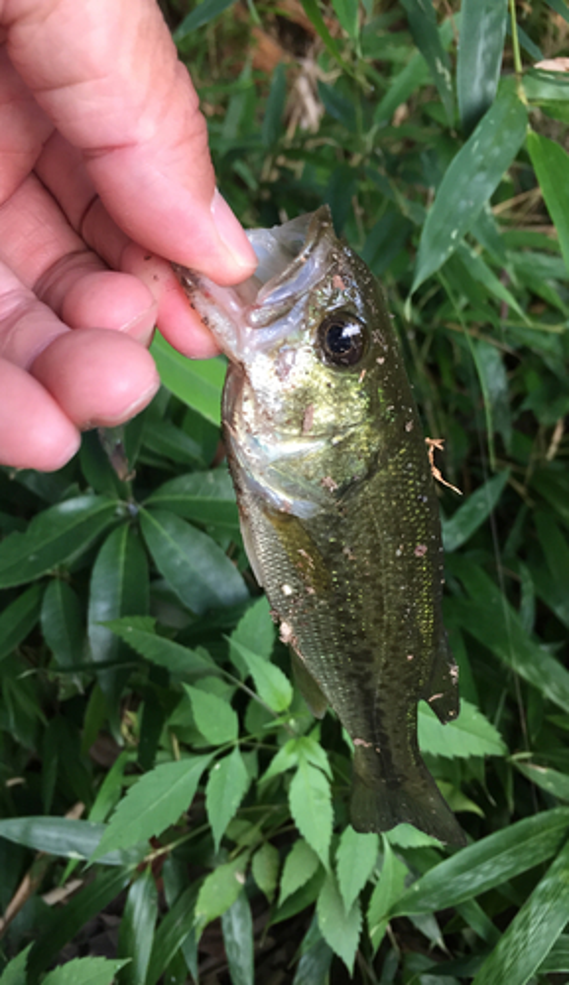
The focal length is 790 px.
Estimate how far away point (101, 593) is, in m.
0.278
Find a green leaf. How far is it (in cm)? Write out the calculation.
Pixel: (471, 180)
Edge pixels: (412, 290), (516, 93)
Size in the image = √((516 - 412)² + (290 - 93)²) = 223 px
Physical size ≈ 6.8 cm
Distance from the camera = focal length · physical size / size in the image = 790 · 6.8 / 223 = 24.1 cm
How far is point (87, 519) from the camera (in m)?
0.279
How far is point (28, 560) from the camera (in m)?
0.261
